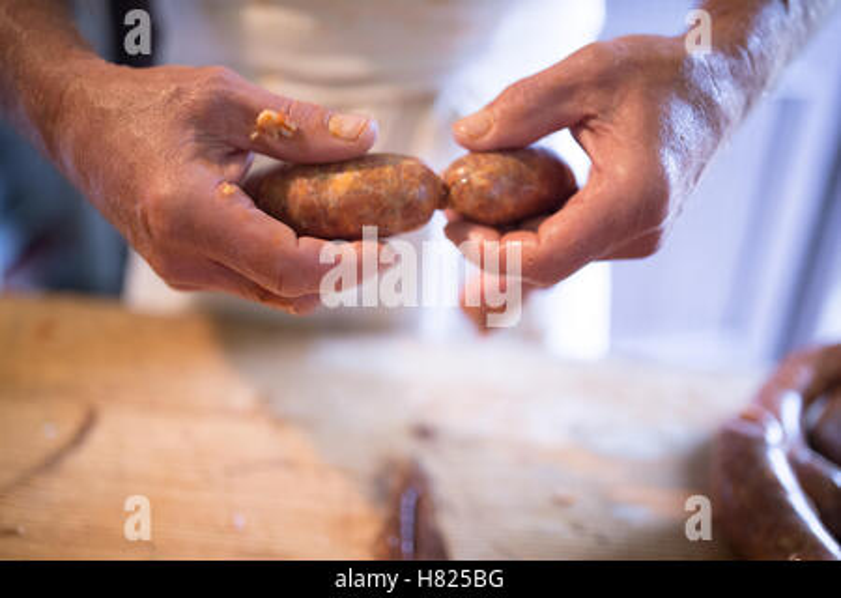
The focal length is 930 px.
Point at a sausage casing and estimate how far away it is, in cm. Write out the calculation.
Location: (352, 195)
Edges: (255, 199), (443, 193)
Apparent size = sqrt((443 - 255)**2 + (199 - 193)**2) = 188 px
Physical size ~ 9.0 cm
Distance from the camera = focal length * physical size / apparent size = 930 * 9.0 / 188 = 44.5 cm
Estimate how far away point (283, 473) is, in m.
0.559
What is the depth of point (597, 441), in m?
0.604
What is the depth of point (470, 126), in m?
0.453
